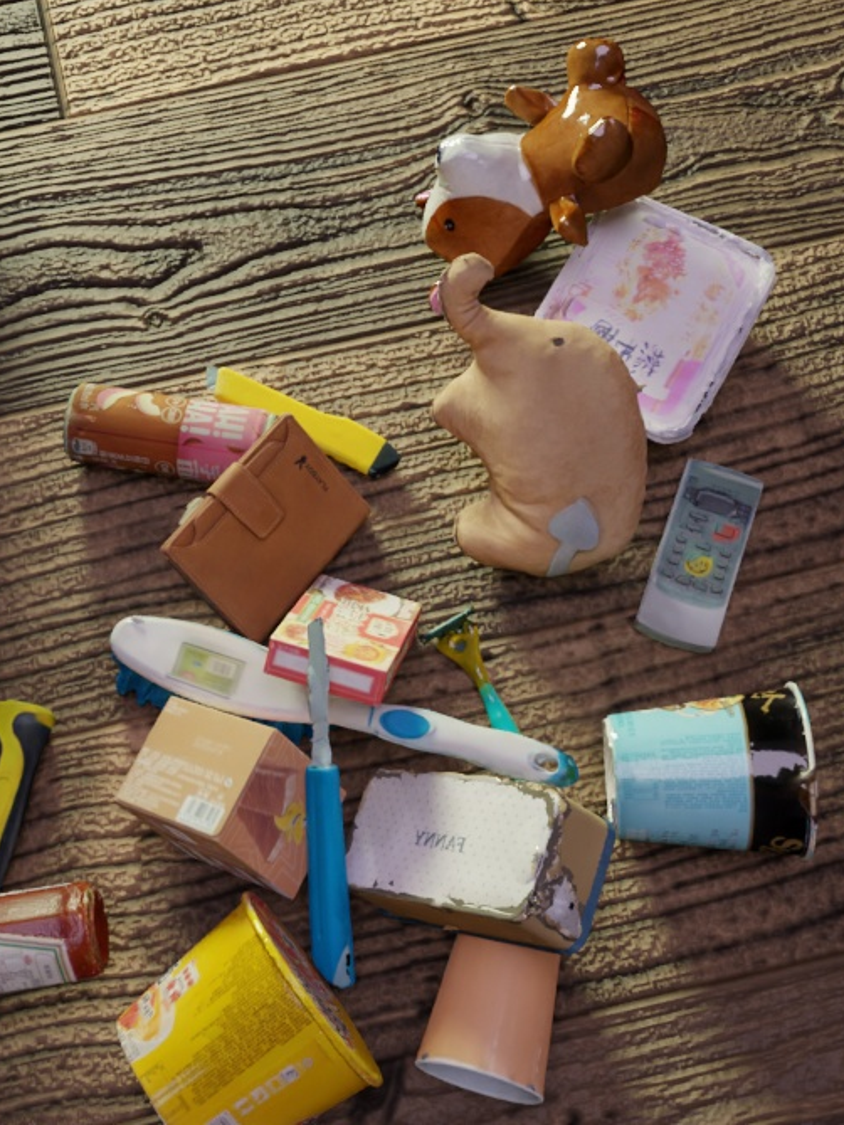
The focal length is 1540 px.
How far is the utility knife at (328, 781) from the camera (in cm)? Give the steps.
Opposite edges: (309, 624), (335, 986)
Physical span across the line of sight ≈ 22.0 cm
Span in pixels = sqrt((335 - 309)^2 + (986 - 624)^2) = 363 px
Depth = focal length * physical span / span in pixels = 1540 * 22.0 / 363 = 93.3 cm
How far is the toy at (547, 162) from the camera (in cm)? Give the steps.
Opposite edges: (428, 247), (647, 99)
Physical span across the line of sight ≈ 18.9 cm
Span in pixels = sqrt((647 - 428)^2 + (247 - 99)^2) = 264 px
Depth = focal length * physical span / span in pixels = 1540 * 18.9 / 264 = 110.2 cm
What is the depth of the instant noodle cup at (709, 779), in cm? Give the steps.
Opposite edges: (605, 768), (815, 768)
Physical span across the line of sight ≈ 13.2 cm
Span in pixels = 815 - 605 = 210 px
Depth = focal length * physical span / span in pixels = 1540 * 13.2 / 210 = 96.8 cm
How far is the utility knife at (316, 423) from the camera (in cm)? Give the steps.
Opposite edges: (206, 371), (396, 466)
Physical span across the line of sight ≈ 15.4 cm
Span in pixels = sqrt((396 - 206)^2 + (466 - 371)^2) = 212 px
Depth = focal length * physical span / span in pixels = 1540 * 15.4 / 212 = 111.9 cm
